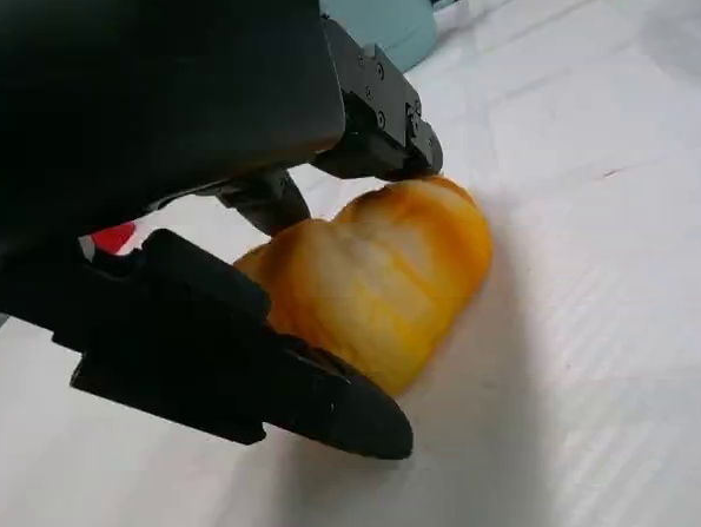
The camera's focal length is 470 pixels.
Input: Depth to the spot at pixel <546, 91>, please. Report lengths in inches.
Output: Looks like 9.1 in.
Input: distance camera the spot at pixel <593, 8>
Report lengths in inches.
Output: Roughly 10.8 in.
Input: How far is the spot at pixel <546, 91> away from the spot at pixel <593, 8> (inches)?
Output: I'd say 3.6 in.
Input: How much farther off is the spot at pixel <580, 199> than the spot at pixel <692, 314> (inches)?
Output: About 2.0 in further away.
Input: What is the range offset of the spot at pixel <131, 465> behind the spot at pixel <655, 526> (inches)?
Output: Roughly 4.1 in.
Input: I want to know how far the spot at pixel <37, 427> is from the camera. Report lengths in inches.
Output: It's about 10.6 in away.
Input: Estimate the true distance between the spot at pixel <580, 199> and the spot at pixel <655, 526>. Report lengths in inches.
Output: approx 4.2 in
